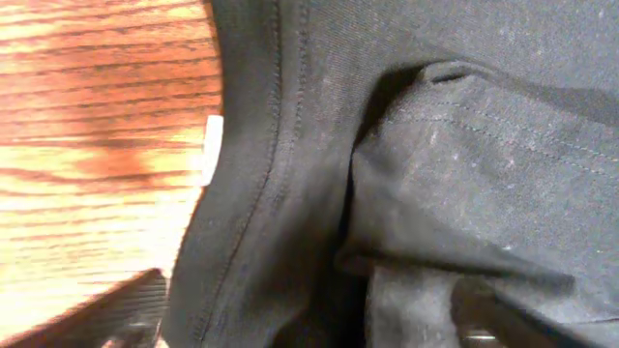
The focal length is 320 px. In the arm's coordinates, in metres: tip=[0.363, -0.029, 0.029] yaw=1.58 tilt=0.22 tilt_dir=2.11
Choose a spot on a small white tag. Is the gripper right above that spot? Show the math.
Small white tag: pixel (214, 145)
Going straight down, the gripper lands at: (292, 227)
Gap right in the picture ≈ -0.028 m
Gap up in the picture ≈ 0.035 m
Picture right, in the arm's axes = (cos(yaw), sin(yaw)) = (cos(1.58), sin(1.58)) = (-0.009, 1.000)
Picture up, in the arm's axes = (-sin(yaw), cos(yaw)) = (-1.000, -0.009)
Move = gap right × picture right + gap up × picture up = -0.028 × (-0.009, 1.000) + 0.035 × (-1.000, -0.009) = (-0.035, -0.028) m
Target = tip + move = (0.363, -0.029) + (-0.035, -0.028) = (0.328, -0.057) m
Length of the move = √((-0.035)² + (-0.028)²) = 0.045 m
Lined up (within 0.02 m)? 0.045 ≥ 0.02, so no
